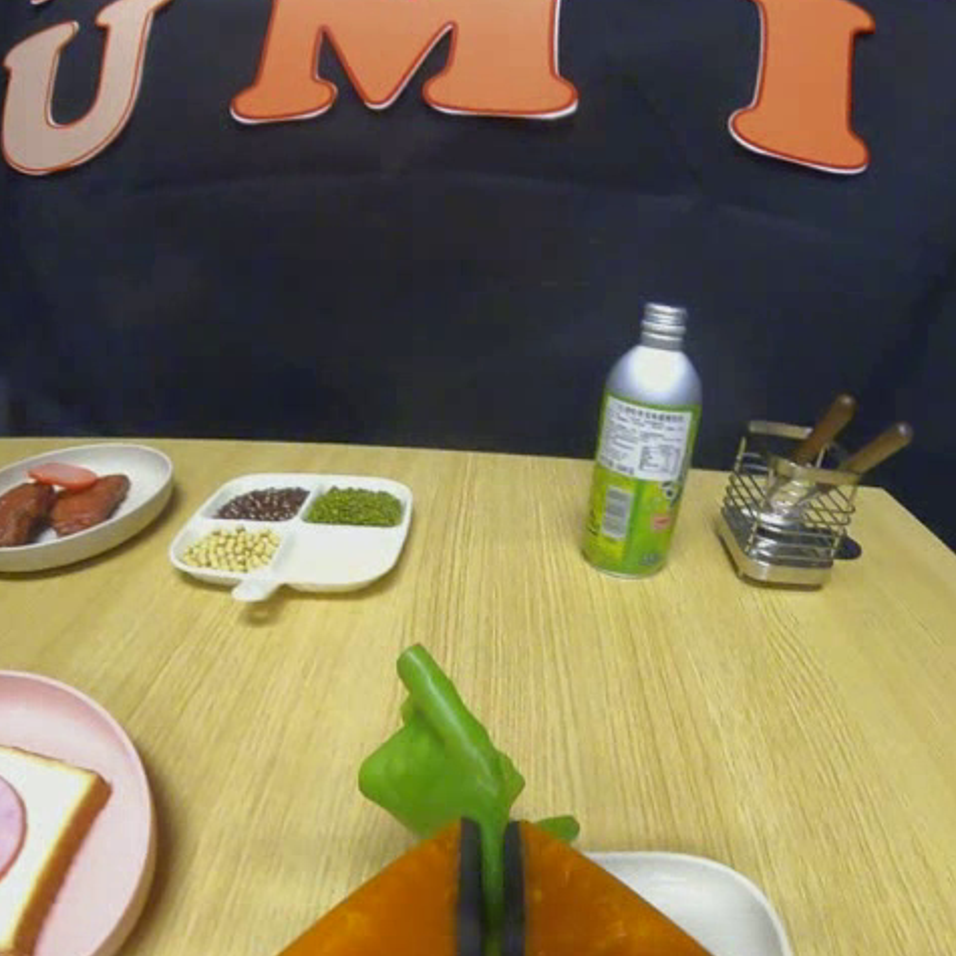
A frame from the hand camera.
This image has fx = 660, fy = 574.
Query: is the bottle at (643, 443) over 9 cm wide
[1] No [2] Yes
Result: [1] No
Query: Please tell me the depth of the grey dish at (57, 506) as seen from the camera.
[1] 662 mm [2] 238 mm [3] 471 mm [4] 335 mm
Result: [3] 471 mm
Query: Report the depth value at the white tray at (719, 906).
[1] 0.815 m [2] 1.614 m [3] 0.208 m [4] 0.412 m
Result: [3] 0.208 m
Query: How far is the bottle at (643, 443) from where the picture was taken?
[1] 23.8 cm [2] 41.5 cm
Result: [2] 41.5 cm
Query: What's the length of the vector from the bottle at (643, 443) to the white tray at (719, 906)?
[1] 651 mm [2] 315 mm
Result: [2] 315 mm
